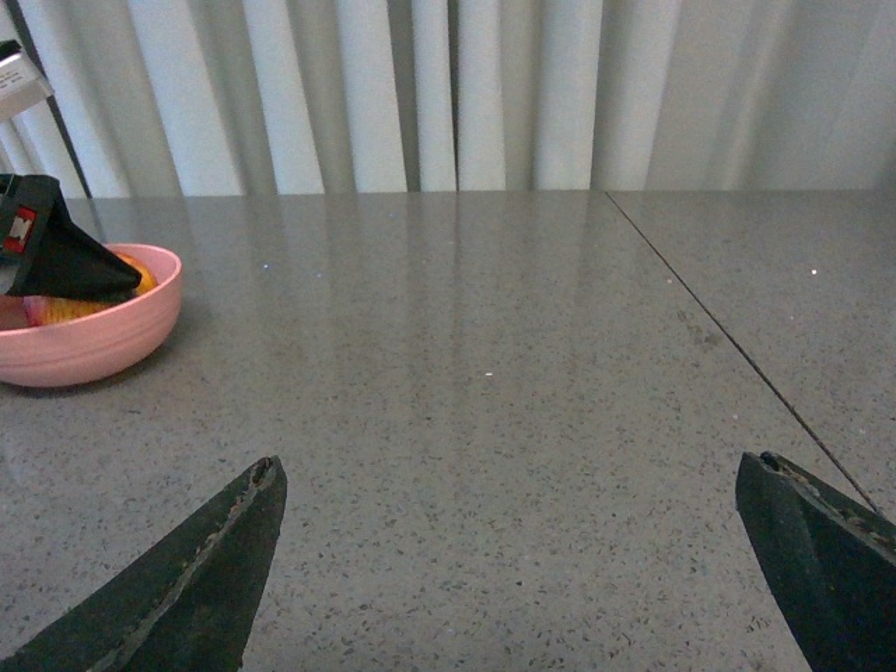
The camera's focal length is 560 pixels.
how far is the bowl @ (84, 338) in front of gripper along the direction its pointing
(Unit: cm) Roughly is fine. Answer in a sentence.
That'd be 18 cm.
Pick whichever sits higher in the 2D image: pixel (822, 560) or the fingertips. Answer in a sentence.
In the 2D image, the fingertips appear higher than pixel (822, 560).
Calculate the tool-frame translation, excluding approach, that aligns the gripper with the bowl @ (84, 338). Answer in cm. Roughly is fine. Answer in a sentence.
Aligning the claw with the bowl @ (84, 338) in the gripper's frame takes 21 cm to the left and 8 cm down.
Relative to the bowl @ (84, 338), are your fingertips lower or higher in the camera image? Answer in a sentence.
In the camera image, the fingertips appear lower than the bowl @ (84, 338).
